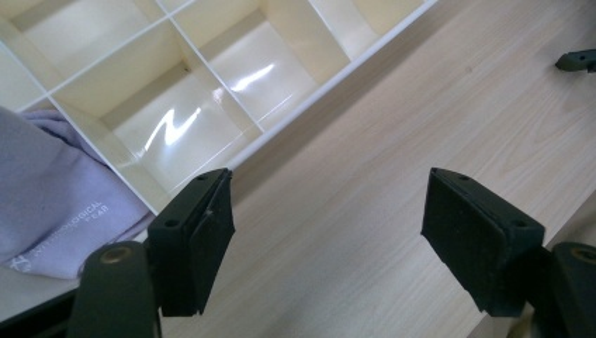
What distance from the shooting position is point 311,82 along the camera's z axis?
0.194m

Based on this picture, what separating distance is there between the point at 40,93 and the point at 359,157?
7.21 inches

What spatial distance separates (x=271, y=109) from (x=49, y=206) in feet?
0.388

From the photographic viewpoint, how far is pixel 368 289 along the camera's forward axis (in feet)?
0.667

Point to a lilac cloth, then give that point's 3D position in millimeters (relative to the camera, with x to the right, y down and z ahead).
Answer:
[48, 190], at (-97, 8, 117)

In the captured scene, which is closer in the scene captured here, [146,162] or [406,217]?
[146,162]

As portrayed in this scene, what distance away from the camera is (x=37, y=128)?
108 millimetres

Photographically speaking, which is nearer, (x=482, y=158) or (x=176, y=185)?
(x=176, y=185)

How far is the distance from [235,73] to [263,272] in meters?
0.121

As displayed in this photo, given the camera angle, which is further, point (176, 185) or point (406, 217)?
point (406, 217)

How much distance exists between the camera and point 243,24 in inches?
7.26

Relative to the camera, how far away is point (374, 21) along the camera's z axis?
0.656ft

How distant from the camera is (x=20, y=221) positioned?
0.110m

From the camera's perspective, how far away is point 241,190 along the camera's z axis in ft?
0.602

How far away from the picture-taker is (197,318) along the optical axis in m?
0.176

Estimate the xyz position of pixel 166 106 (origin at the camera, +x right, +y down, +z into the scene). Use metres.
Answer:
(-0.075, -0.036, 0.172)

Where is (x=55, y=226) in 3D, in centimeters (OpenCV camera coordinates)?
(-9.9, 2.3, 12.3)

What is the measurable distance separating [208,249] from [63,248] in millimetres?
91
